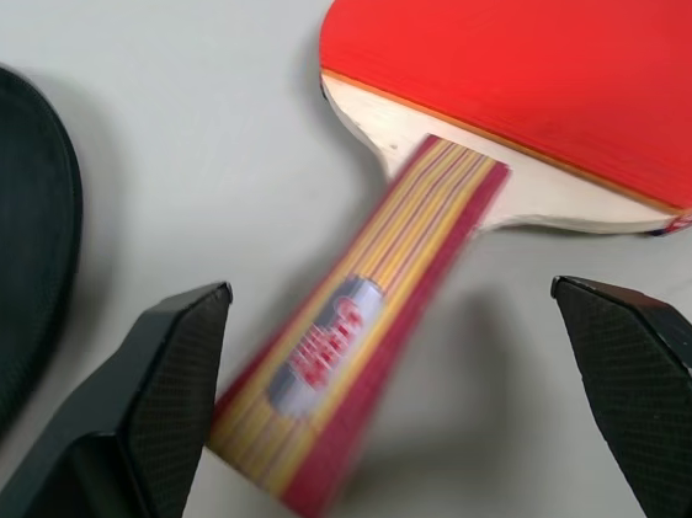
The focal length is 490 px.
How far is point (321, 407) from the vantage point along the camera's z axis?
0.302 ft

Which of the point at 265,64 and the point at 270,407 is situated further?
the point at 265,64

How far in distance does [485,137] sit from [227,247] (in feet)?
0.263

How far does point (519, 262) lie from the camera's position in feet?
0.437

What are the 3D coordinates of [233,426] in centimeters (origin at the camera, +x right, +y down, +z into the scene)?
(-2.1, 3.1, 9.1)

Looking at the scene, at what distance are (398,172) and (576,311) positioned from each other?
0.055 metres

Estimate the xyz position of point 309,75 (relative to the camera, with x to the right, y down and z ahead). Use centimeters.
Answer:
(-1.3, -6.6, 17.3)

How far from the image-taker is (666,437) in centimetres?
6.8

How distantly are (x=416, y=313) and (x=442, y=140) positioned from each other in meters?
0.052

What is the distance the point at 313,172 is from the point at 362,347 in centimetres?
7.2

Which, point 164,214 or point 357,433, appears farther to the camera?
point 164,214

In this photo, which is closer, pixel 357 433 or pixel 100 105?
pixel 357 433

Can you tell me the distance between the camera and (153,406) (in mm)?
65

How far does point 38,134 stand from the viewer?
15.9 cm

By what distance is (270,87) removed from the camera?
17.2 centimetres

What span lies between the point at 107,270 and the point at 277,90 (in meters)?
0.084

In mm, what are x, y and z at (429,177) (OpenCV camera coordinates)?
(21, -21, 124)

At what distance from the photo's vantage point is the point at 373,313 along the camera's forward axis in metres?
0.103

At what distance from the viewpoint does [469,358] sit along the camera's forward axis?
11.7cm

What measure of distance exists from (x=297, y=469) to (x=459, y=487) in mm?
37

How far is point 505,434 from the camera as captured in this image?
106 mm
